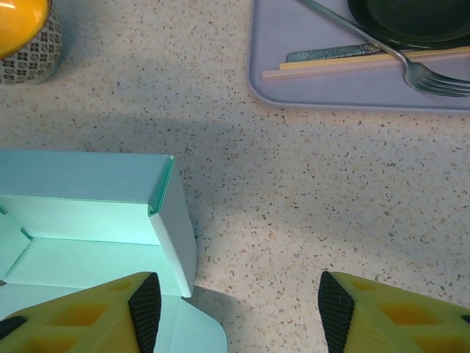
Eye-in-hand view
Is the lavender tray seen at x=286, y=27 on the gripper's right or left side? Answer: Right
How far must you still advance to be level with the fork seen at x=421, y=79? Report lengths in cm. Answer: 21.2 centimeters
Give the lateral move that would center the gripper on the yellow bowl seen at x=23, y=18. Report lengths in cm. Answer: Left by 20.7 centimeters
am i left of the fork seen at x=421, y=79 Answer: Yes
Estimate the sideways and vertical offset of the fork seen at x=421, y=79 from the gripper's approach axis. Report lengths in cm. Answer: Right by 17.1 centimeters, up by 3.9 centimeters
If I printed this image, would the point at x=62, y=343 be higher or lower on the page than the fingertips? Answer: Lower
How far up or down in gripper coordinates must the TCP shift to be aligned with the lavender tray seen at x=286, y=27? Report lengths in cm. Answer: Up by 8.2 centimeters
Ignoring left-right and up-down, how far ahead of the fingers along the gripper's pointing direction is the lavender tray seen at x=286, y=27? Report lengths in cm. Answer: 27.2 centimeters
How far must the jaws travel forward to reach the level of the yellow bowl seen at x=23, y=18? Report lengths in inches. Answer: 9.7 inches
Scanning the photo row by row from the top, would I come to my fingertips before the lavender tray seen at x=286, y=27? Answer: No
